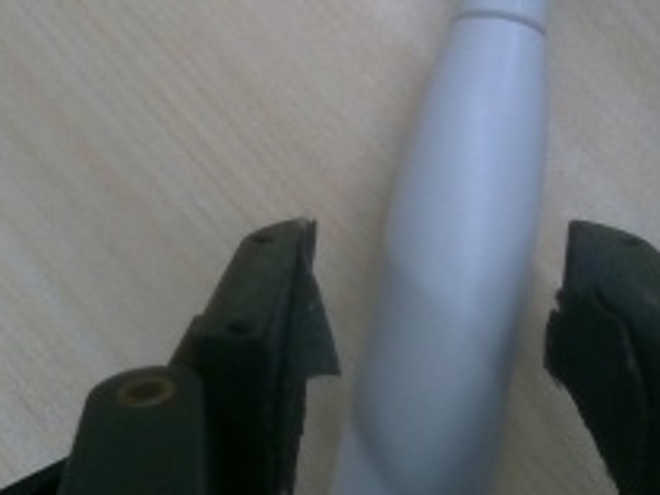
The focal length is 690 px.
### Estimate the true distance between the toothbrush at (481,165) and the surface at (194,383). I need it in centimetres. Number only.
4.8

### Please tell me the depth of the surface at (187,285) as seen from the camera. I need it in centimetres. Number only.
13.4

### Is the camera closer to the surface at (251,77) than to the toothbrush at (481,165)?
No.

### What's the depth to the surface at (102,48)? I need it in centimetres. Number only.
13.6

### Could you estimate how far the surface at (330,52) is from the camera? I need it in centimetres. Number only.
13.3

